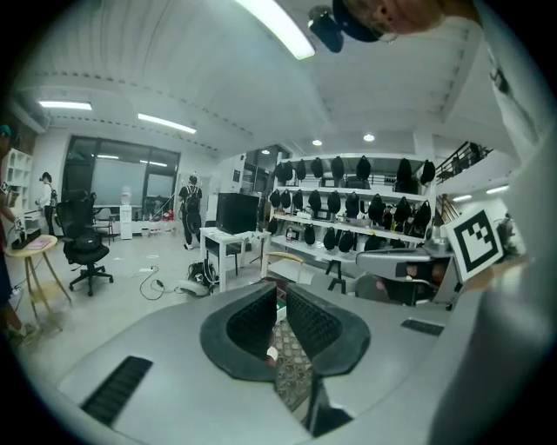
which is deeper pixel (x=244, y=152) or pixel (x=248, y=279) Pixel (x=244, y=152) is farther.
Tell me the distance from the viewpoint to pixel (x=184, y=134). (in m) Maybe 2.67 m.
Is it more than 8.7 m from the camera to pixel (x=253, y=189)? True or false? False
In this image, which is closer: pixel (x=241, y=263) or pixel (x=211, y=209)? Closer: pixel (x=241, y=263)
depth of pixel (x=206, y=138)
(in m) I'd estimate 2.99 m.
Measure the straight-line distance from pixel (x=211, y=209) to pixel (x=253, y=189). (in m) Around 2.35 m.
